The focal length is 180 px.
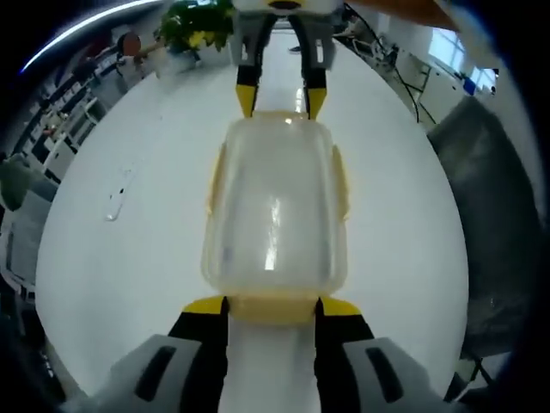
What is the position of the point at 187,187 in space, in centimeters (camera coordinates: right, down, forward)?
(-11.8, -3.7, 23.1)

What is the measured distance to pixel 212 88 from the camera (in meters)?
0.37

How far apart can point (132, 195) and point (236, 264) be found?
239 millimetres

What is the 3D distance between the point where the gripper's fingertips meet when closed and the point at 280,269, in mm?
15

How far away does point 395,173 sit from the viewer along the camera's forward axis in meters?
0.22

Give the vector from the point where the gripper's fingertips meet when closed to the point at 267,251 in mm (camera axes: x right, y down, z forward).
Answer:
(-2, -21, 17)

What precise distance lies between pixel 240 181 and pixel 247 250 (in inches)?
2.71

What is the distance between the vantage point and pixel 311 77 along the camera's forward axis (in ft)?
0.45

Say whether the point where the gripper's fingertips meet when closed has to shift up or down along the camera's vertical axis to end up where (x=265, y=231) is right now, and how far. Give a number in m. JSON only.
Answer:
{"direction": "up", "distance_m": 0.036}

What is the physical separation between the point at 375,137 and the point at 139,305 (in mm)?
433

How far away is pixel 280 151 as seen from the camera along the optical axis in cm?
18.9

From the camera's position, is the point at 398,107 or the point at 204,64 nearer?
the point at 398,107

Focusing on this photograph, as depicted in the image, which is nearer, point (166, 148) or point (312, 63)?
point (312, 63)

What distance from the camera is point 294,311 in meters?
0.11

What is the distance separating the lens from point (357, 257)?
175 mm

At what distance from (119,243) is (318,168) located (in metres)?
0.30

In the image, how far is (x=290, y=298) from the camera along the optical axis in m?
0.12

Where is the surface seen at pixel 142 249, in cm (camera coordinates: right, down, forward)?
(-17.6, 4.9, 19.6)

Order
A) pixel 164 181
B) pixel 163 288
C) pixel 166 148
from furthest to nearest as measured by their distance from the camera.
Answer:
pixel 166 148
pixel 164 181
pixel 163 288

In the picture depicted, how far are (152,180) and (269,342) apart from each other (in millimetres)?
282

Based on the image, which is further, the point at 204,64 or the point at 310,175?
the point at 204,64

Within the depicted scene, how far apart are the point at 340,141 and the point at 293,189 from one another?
147 millimetres

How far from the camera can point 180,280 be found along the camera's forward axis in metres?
0.18

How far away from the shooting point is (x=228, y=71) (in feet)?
1.39

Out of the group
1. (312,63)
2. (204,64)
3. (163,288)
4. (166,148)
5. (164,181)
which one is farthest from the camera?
(204,64)

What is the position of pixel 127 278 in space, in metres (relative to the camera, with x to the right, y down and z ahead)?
(-0.201, 0.089, 0.179)

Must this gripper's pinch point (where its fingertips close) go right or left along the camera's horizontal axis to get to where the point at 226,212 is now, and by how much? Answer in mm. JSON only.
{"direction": "left", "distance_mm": 39}
